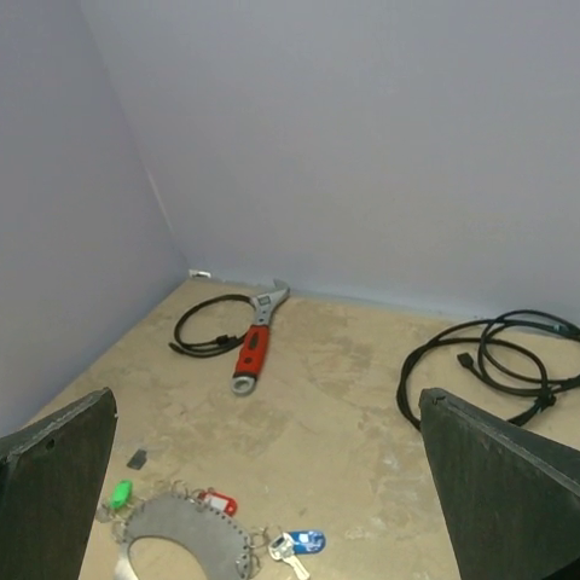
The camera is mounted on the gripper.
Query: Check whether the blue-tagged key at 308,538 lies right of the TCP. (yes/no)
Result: yes
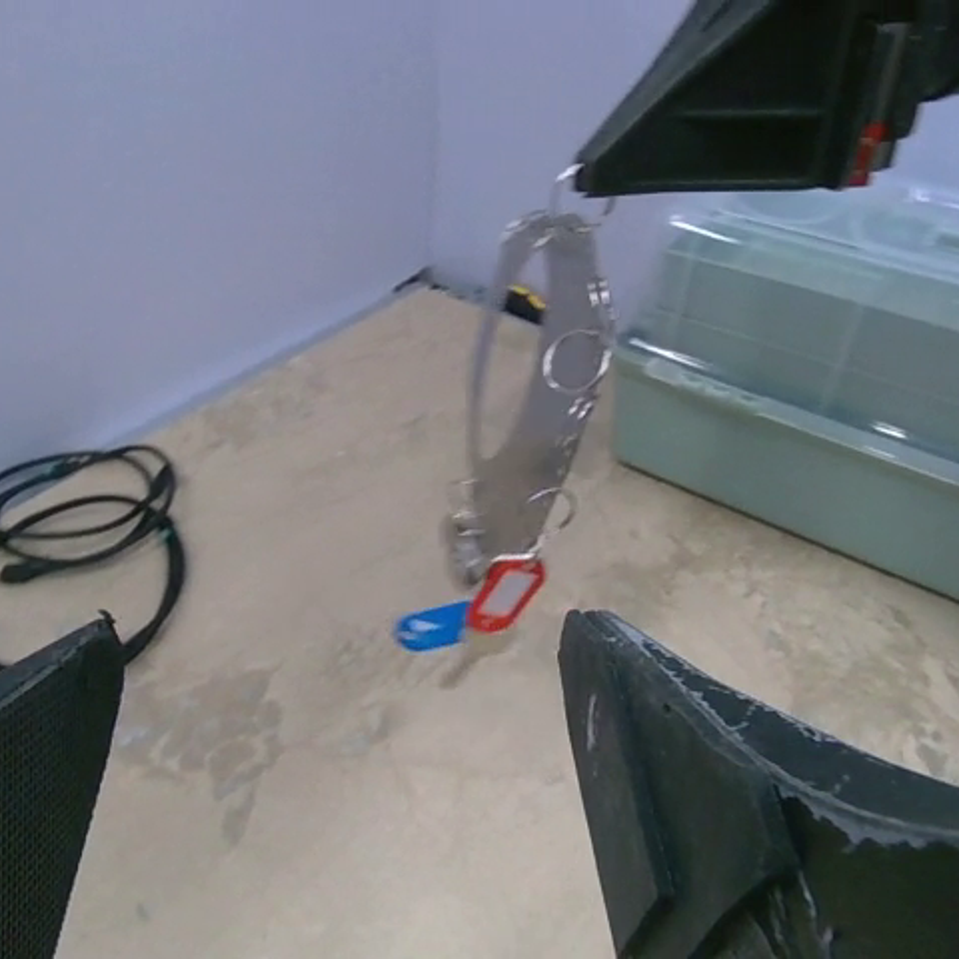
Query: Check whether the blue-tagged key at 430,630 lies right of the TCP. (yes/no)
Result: yes
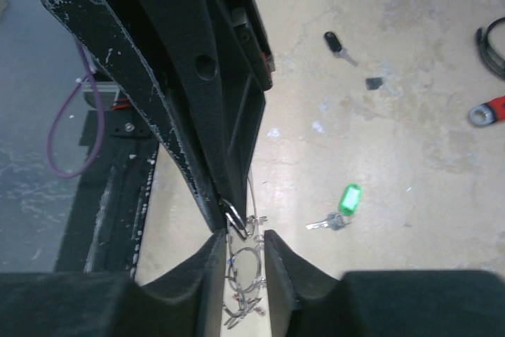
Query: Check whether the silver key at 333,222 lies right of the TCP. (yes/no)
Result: yes
